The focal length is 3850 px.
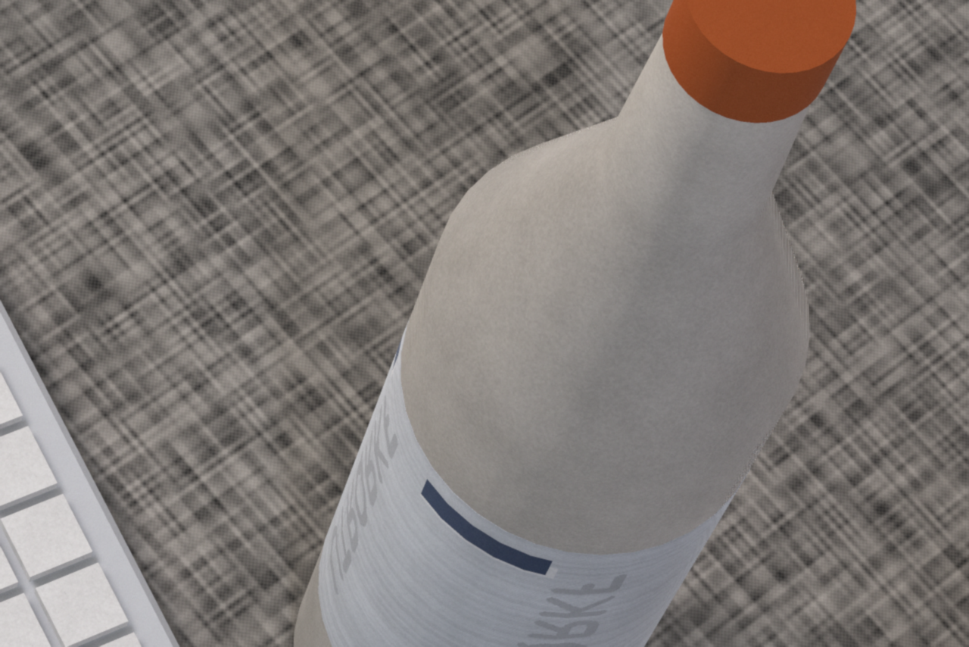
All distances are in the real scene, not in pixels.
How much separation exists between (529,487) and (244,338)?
210 millimetres

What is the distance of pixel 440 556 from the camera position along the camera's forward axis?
0.793 m

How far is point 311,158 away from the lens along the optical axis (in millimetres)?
973

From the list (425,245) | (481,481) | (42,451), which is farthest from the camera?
(425,245)

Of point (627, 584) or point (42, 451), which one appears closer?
point (627, 584)

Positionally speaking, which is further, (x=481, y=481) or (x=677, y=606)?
(x=677, y=606)

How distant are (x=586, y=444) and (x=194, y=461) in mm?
215

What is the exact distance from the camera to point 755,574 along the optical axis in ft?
3.095

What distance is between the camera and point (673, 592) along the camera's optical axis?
82.2 cm

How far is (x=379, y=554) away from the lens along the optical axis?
819 mm

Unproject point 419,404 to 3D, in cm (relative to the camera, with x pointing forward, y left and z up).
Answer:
(76.7, 1.3, -1.6)

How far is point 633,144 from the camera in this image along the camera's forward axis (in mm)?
689

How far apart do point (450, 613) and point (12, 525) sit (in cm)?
13.3

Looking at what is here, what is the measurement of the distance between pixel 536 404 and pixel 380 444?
0.077 m

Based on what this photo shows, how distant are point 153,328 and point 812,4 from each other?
1.058 feet

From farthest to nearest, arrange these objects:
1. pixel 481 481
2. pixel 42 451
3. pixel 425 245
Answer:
pixel 425 245, pixel 42 451, pixel 481 481

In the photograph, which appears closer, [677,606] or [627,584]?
[627,584]

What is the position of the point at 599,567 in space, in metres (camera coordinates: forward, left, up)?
(0.776, -0.023, -0.049)

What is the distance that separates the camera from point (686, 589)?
3.078 ft

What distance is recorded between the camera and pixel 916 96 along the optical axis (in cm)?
101.6

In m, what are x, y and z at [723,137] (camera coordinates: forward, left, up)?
(0.669, -0.041, 0.032)

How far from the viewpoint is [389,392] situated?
0.793 m

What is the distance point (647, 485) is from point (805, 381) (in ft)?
0.771
